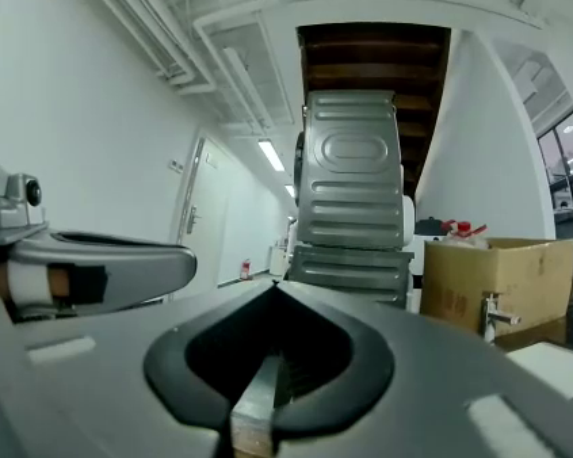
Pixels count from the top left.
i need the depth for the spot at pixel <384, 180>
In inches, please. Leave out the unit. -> 33.6
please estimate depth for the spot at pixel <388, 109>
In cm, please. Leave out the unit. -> 86.4
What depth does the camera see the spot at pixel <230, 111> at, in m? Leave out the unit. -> 2.317
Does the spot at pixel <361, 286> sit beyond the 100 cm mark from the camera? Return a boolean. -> false
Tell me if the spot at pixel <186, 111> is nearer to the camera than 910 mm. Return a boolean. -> false
